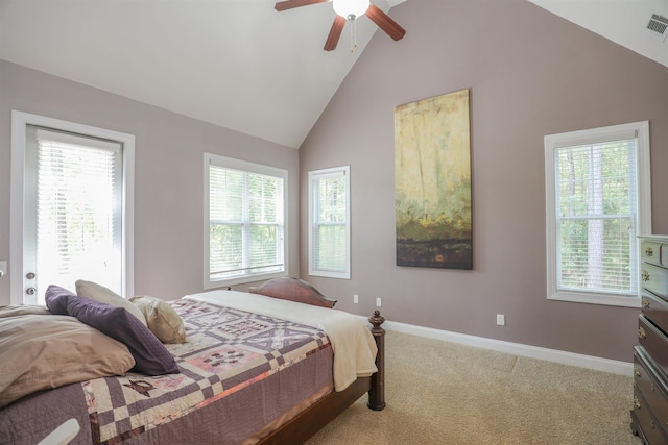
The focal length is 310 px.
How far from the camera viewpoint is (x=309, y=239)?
5.01 meters

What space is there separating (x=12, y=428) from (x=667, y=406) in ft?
8.53

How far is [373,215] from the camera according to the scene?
434 centimetres

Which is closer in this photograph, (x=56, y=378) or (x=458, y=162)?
(x=56, y=378)

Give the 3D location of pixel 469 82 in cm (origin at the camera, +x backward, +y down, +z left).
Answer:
(-359, -161, -155)

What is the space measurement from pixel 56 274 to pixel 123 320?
2.01 meters

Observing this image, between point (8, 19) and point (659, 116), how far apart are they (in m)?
5.21

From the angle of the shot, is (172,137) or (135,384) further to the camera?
(172,137)

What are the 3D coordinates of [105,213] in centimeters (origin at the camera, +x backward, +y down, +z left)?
(-303, -9, 221)

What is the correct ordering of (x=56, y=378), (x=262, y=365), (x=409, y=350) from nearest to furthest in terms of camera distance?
(x=56, y=378) → (x=262, y=365) → (x=409, y=350)

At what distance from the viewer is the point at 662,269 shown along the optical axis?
161 cm

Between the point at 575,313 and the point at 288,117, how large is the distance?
4.14 meters

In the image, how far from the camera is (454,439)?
1.97 meters

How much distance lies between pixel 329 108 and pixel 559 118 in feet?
9.69

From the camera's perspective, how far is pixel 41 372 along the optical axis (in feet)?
3.56

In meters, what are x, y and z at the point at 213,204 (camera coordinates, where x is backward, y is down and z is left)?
(-3.97, -0.23, 1.53)

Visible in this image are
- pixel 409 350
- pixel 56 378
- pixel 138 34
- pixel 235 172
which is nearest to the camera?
pixel 56 378

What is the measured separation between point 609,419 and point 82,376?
309cm

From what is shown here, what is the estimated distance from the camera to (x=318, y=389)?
1.81 m

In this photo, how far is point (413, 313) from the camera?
3986 mm

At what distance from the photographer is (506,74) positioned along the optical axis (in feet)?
11.0

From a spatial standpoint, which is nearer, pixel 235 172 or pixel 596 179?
pixel 596 179

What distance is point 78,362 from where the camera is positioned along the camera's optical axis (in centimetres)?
119
